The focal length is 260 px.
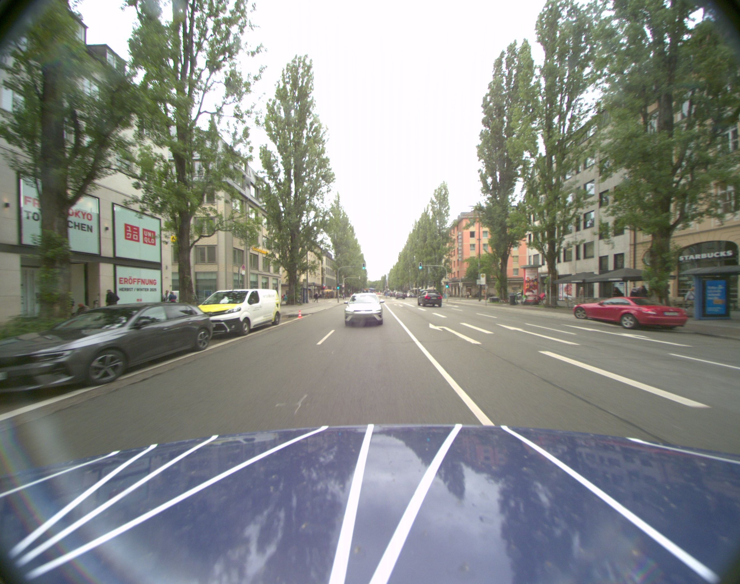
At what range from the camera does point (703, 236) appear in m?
18.6

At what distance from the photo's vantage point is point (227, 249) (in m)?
30.7

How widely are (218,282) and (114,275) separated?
516 inches

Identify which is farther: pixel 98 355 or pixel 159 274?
pixel 159 274

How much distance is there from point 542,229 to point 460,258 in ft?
132

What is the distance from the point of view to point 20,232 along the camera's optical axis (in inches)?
500

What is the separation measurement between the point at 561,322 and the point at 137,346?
55.8 feet

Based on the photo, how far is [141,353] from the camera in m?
5.40

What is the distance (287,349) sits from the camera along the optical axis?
7.91 metres

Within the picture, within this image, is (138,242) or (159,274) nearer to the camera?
(138,242)

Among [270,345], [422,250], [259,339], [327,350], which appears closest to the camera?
[327,350]

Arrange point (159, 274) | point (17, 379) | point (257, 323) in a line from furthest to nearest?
point (159, 274) → point (257, 323) → point (17, 379)

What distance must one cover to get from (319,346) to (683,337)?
517 inches

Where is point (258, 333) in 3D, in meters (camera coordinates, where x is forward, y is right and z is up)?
(11.64, -5.04, -1.71)

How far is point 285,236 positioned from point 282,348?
22.3 metres

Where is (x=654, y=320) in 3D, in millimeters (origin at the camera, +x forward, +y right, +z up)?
(9995, 10875, -974)

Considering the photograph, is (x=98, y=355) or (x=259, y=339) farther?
(x=259, y=339)

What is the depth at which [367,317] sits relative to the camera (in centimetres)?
1149

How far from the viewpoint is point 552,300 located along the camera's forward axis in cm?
2298

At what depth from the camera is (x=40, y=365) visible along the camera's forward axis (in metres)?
3.94

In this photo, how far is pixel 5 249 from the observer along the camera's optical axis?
12.2 metres

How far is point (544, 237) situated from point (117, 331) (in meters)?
26.7

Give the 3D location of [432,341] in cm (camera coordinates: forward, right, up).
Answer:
(844, 200, -151)
